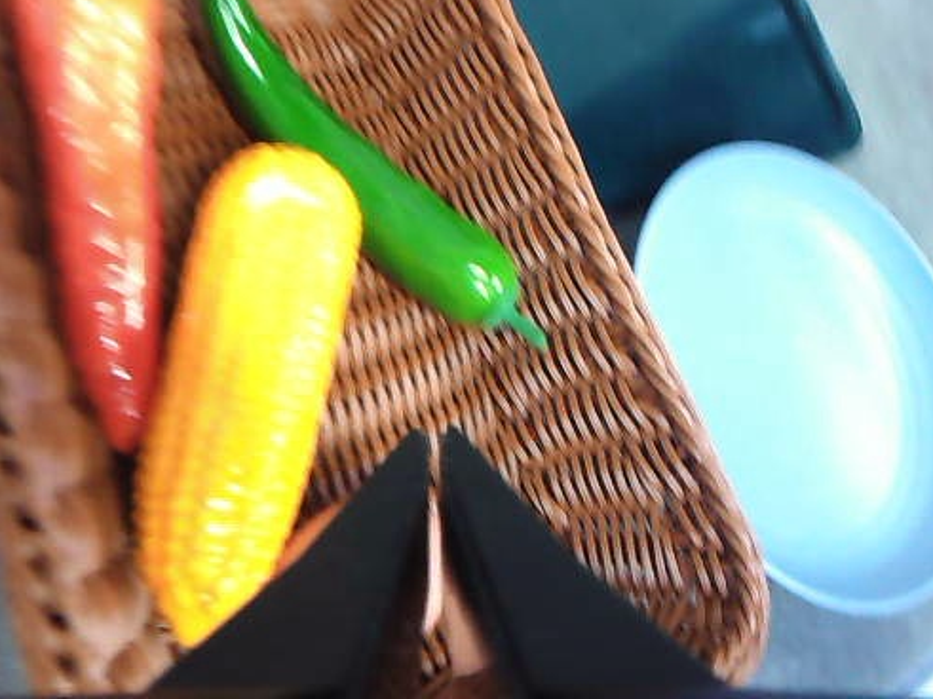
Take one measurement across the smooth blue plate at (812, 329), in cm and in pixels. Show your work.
Physical span ≈ 20.8 cm
Edge pixels: (730, 146), (930, 595)
Span in the image = √((930 − 730)² + (595 − 146)²) = 492 px
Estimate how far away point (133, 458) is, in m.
0.24
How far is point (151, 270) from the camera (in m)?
0.25
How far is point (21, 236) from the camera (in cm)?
23.7
